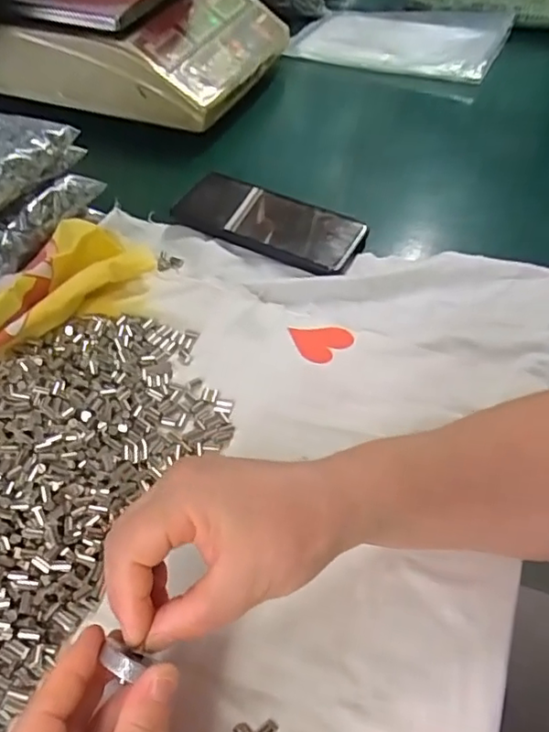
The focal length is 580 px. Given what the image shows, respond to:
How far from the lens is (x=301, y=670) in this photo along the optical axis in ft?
0.898

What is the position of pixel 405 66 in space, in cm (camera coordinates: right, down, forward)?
(15.6, -36.4, 81.2)

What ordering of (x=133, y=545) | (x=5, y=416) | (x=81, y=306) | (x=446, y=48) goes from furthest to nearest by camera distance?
(x=446, y=48)
(x=81, y=306)
(x=5, y=416)
(x=133, y=545)

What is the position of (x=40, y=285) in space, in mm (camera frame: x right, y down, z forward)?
(-172, -57, 419)

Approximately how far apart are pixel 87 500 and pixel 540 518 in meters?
0.235

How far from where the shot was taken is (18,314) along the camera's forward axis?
0.409m

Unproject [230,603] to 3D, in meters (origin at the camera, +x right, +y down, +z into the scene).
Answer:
(-0.018, 0.096, 0.222)

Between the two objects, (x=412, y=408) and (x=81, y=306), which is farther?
(x=81, y=306)

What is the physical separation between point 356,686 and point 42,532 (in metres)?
0.181

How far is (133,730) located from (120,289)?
1.118 ft

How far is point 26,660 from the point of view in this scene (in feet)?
0.845

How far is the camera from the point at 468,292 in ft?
1.635

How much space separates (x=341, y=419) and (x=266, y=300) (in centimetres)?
12.9

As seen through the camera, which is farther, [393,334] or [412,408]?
[393,334]

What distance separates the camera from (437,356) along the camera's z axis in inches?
17.29

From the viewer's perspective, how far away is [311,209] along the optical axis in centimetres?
54.6

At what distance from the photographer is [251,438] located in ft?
1.238

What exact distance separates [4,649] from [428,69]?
804 millimetres

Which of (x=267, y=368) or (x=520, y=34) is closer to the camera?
(x=267, y=368)

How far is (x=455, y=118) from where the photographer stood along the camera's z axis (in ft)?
2.583

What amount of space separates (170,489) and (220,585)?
4.3 centimetres

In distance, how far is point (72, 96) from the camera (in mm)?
649

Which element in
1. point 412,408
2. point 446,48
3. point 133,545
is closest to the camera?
point 133,545
